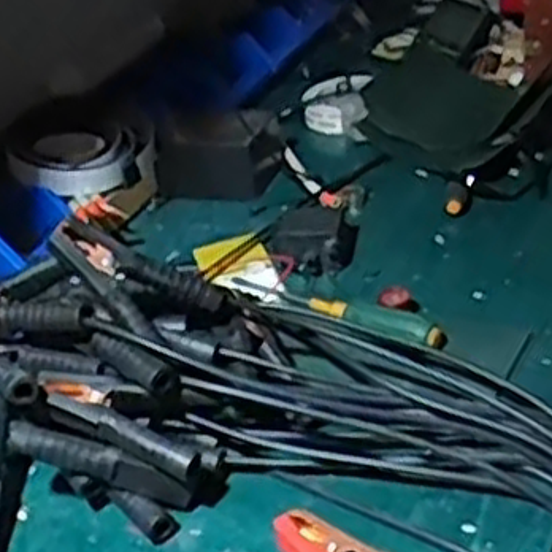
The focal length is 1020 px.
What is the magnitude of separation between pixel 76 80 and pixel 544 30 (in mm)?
576

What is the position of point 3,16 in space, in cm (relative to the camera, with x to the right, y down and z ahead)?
(-31.4, -29.9, 120.2)

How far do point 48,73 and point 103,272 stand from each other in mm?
575

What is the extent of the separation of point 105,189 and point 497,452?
53.8cm

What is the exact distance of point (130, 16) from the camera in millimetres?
1355

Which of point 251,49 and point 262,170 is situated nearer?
point 262,170

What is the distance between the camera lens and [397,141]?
3.989 ft

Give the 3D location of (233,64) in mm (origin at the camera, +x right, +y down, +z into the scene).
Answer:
(-55, -277, 1358)

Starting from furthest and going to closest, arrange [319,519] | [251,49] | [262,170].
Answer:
[251,49], [262,170], [319,519]

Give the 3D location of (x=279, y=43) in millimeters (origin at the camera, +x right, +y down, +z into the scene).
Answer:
(6, -320, 1429)

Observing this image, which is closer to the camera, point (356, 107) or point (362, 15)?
point (356, 107)

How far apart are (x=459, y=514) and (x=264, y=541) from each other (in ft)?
0.468

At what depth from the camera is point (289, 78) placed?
140.4 centimetres

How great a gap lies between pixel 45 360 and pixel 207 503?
168mm

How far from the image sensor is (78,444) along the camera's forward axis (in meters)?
0.735

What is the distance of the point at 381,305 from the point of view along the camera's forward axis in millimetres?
916

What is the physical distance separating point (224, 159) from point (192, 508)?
20.48 inches

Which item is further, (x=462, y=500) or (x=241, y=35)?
(x=241, y=35)

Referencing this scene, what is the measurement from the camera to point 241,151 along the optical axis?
1.175 m

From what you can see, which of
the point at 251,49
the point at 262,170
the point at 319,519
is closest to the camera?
the point at 319,519

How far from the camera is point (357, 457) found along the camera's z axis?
2.469 ft

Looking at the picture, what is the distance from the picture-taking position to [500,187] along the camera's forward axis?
1.109 metres

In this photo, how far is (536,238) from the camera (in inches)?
39.87
